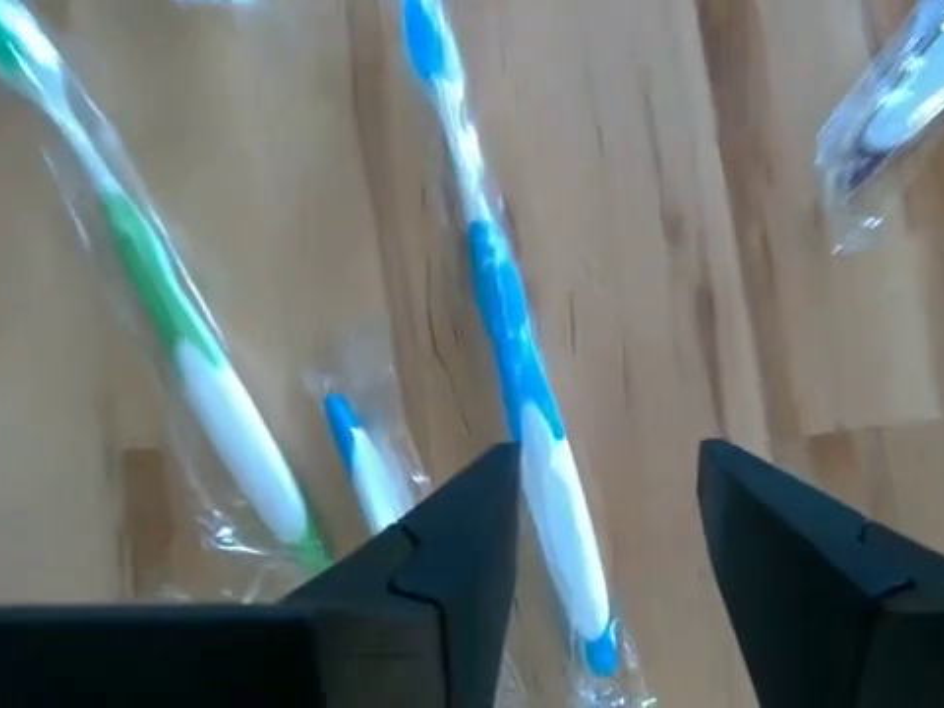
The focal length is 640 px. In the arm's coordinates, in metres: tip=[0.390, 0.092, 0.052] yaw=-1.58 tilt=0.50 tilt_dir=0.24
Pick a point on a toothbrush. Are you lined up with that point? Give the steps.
Toothbrush: at (20, 52)
Going straight down, the gripper lands at: (629, 451)
Gap right in the picture ~ -0.168 m
Gap up in the picture ~ 0.109 m
Picture right, in the arm's axes = (cos(yaw), sin(yaw)) = (cos(-1.58), sin(-1.58)) = (-0.009, -1.000)
Picture up, in the arm's axes = (-sin(yaw), cos(yaw)) = (1.000, -0.009)
Move = gap right * picture right + gap up * picture up = -0.168 * (-0.009, -1.000) + 0.109 * (1.000, -0.009) = (0.111, 0.167) m
Goal = tip + move = (0.390, 0.092) + (0.111, 0.167) = (0.501, 0.259) m
Length of the move = sqrt(0.111**2 + 0.167**2) = 0.201 m
Lined up (within 0.02 m)? 0.201 >= 0.02, so no
